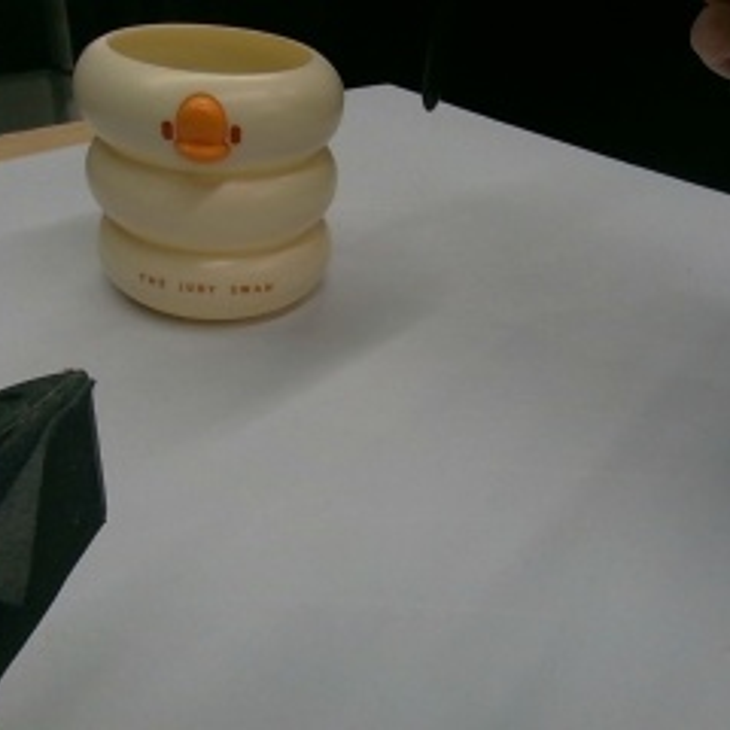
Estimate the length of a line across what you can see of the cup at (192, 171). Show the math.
Actual size ~ 9.8 cm
Opposite edges: (86, 171), (336, 171)
Size in the image = 336 - 86 = 250 px
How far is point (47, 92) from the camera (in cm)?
163.9
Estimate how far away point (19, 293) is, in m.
0.287
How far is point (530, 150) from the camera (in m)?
0.513
